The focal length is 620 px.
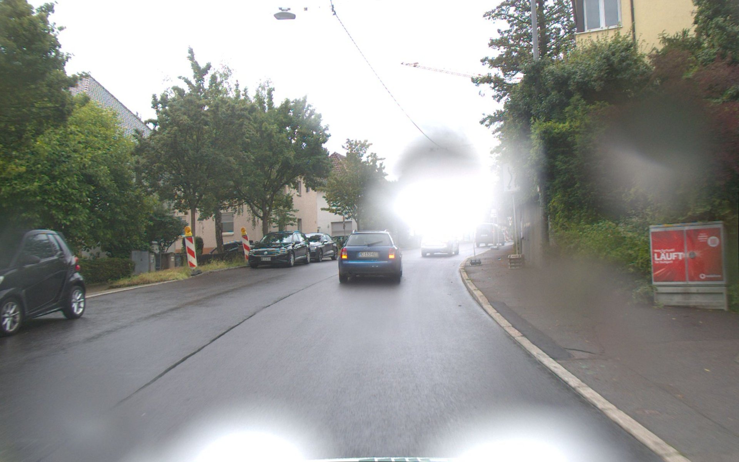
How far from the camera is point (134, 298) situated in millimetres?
14480

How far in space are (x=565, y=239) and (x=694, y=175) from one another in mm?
4485

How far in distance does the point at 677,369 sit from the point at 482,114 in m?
35.1

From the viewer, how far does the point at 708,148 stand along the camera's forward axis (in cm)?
934

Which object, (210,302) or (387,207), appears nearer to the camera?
(210,302)

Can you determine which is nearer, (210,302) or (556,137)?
(210,302)

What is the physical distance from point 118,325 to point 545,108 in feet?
37.4

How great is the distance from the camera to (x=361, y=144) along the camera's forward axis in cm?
4830

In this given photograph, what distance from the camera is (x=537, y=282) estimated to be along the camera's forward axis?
14661mm

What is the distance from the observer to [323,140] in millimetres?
31734

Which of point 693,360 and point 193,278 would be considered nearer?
point 693,360

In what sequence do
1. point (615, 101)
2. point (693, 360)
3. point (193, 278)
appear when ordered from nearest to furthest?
1. point (693, 360)
2. point (615, 101)
3. point (193, 278)

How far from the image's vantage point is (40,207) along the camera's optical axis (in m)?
20.0

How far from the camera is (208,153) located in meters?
23.2

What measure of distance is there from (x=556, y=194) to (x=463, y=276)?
14.8 feet

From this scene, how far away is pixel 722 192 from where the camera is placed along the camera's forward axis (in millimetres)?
10139

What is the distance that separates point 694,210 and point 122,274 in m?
21.6

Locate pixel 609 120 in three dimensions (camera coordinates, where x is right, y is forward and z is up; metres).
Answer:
(4.44, 11.78, 1.92)

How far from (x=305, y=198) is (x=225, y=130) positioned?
27086 mm

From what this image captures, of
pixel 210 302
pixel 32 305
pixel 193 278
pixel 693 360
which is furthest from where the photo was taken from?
pixel 193 278

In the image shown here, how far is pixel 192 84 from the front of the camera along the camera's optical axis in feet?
82.3

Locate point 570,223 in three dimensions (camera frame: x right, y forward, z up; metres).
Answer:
(4.65, 14.79, 0.09)

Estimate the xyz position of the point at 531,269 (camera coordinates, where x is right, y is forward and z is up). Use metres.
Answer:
(4.79, 19.09, -1.23)
